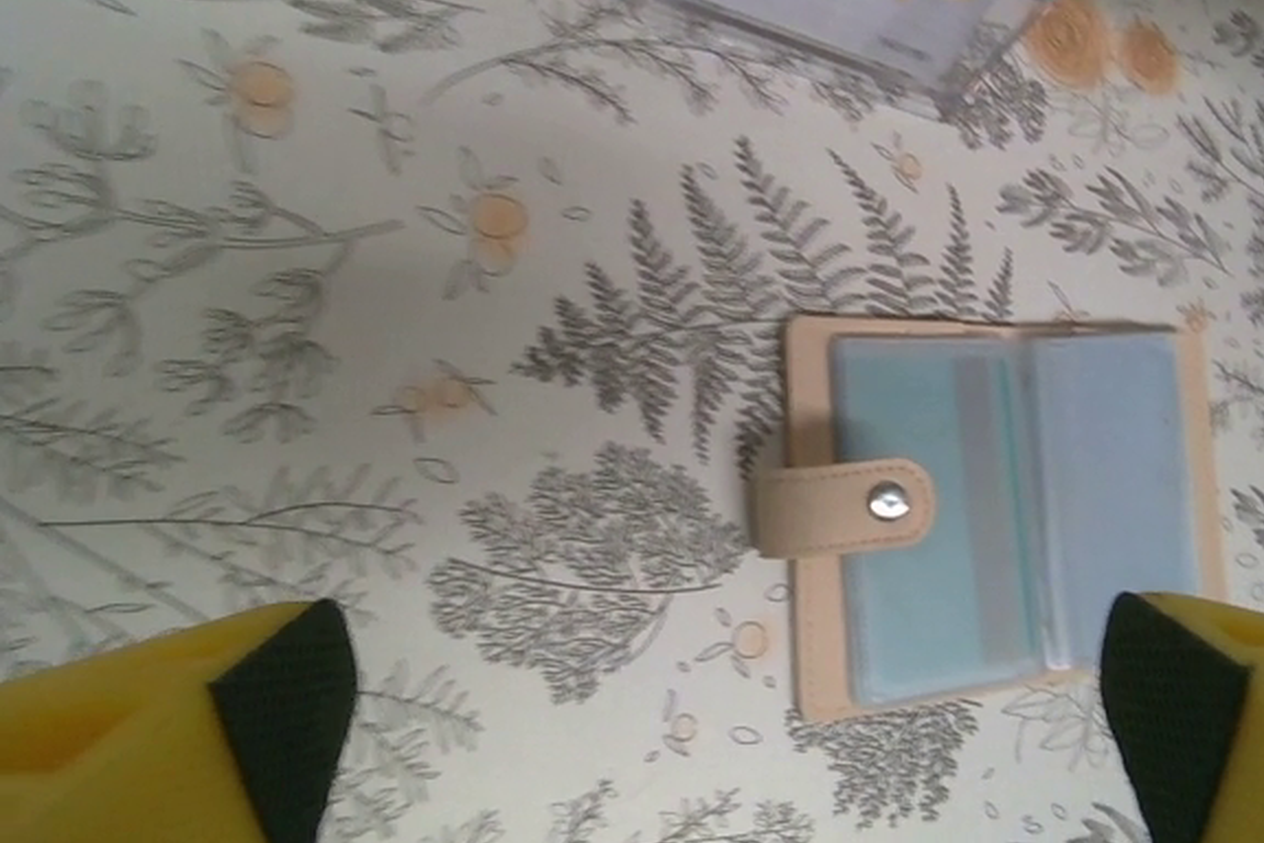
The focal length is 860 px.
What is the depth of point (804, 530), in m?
0.205
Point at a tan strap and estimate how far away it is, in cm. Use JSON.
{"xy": [813, 510], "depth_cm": 20.5}
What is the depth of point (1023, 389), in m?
0.249
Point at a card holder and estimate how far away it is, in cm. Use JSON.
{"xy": [1036, 455], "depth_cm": 24.8}
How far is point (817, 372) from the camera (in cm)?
23.0
